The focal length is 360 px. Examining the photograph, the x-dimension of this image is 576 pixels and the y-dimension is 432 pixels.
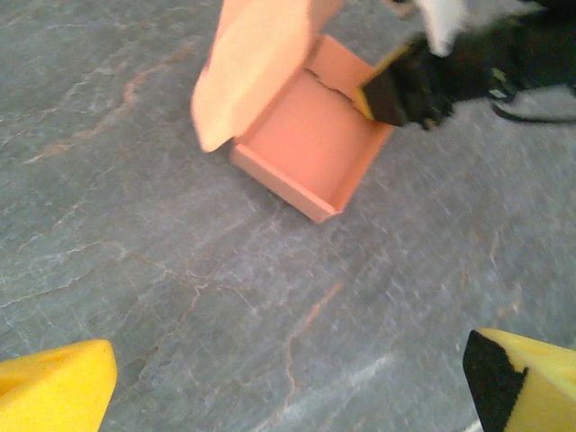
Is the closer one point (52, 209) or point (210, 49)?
point (52, 209)

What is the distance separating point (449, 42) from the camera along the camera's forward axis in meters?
0.273

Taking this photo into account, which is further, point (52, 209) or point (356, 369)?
point (356, 369)

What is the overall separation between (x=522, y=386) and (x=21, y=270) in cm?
31.1

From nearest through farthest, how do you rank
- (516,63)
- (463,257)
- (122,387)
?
1. (516,63)
2. (122,387)
3. (463,257)

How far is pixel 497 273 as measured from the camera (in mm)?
410

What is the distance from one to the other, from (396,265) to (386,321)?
0.192 ft

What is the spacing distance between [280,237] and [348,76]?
175mm

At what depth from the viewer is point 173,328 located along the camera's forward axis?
0.289m

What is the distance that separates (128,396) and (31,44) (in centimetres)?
29.8

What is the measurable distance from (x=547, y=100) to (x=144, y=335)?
59.3 centimetres

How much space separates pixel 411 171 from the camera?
0.396 m

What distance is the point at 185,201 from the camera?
0.311 metres

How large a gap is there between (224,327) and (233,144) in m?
0.158

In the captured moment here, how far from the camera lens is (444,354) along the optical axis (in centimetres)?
36.7

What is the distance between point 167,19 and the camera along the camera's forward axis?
33.6cm

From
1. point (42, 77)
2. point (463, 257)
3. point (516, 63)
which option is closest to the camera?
point (516, 63)

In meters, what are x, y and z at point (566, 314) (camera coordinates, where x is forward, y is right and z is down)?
(0.433, 0.349, 0.121)

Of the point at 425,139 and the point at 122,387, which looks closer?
the point at 122,387

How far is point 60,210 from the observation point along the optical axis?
0.913 feet

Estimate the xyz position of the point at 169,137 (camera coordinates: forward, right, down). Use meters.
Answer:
(0.316, -0.102, -0.071)

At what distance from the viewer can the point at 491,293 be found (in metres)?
0.402

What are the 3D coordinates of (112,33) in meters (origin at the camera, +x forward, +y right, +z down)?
(0.316, -0.154, -0.165)
